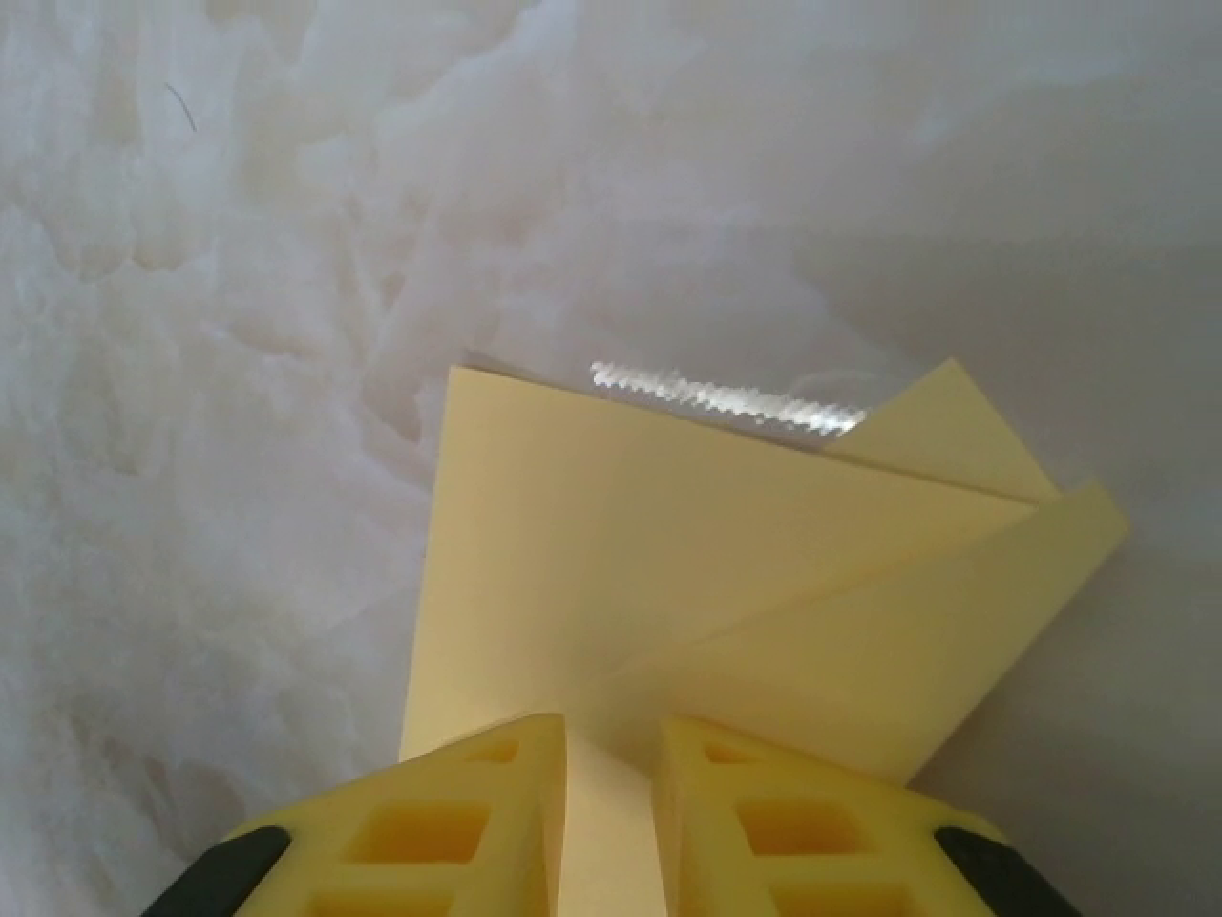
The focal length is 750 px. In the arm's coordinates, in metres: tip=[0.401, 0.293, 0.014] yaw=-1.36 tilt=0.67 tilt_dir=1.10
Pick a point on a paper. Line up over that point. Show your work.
Paper: at (638, 564)
Where the gripper would land: (630, 741)
Error right in the picture ~ 0.001 m
Error up in the picture ~ 0.023 m
Picture right, in the arm's axes = (cos(yaw), sin(yaw)) = (cos(-1.36), sin(-1.36)) = (0.209, -0.978)
Picture up, in the arm's axes = (-sin(yaw), cos(yaw)) = (0.978, 0.209)
Move = error right * picture right + error up * picture up = 0.001 * (0.209, -0.978) + 0.023 * (0.978, 0.209) = (0.023, 0.004) m
New position = tip + move = (0.401, 0.293) + (0.023, 0.004) = (0.424, 0.297) m
Length of the move = sqrt(0.023**2 + 0.004**2) = 0.023 m
Lined up before moving (within 0.02 m)? 0.023 >= 0.02, so no
